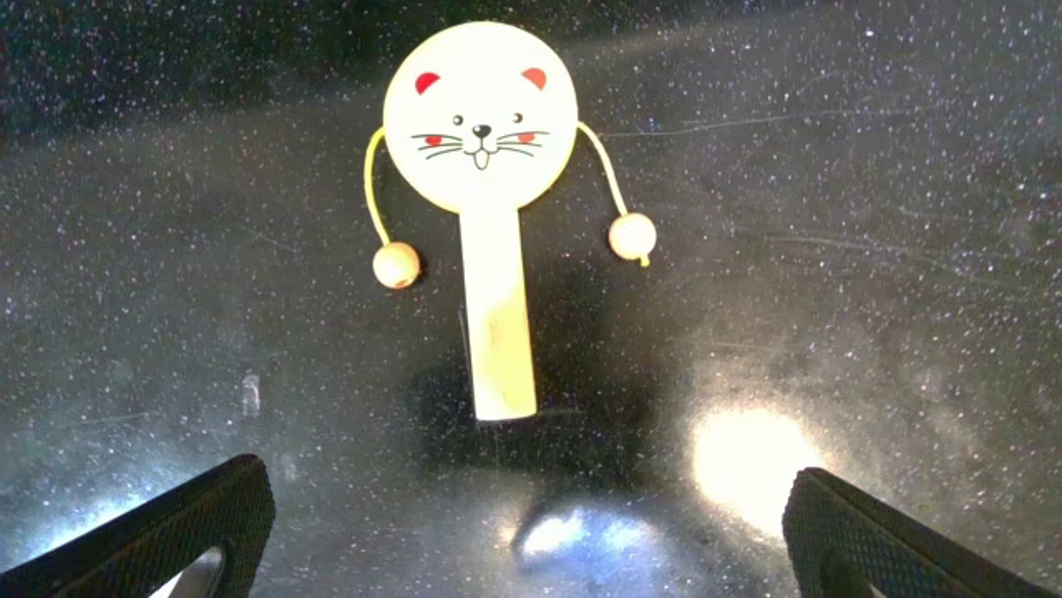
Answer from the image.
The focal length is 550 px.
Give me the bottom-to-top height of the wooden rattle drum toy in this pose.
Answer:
It's 0.8 in tall.
